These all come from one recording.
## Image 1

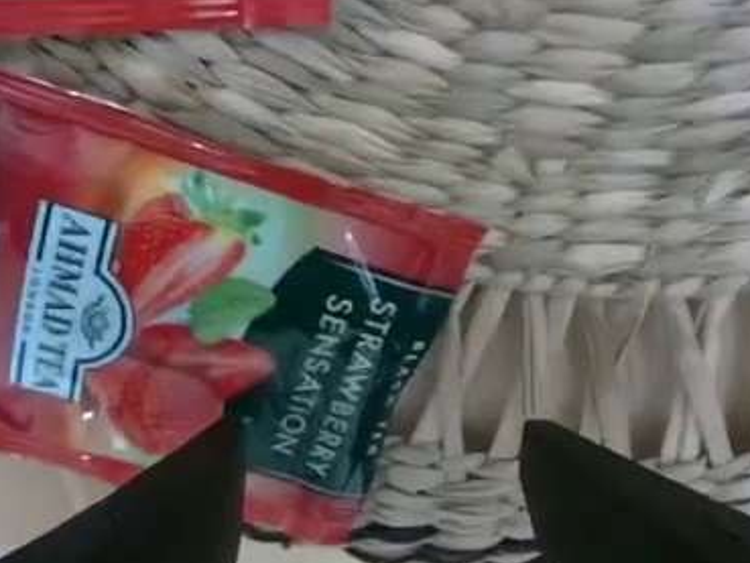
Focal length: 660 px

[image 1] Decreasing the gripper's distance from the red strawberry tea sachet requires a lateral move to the left.
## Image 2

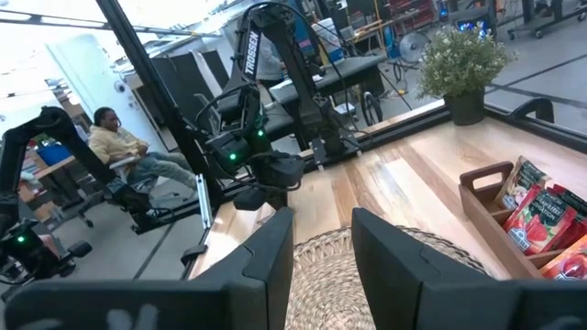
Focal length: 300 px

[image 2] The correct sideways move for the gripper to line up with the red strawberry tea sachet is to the right.
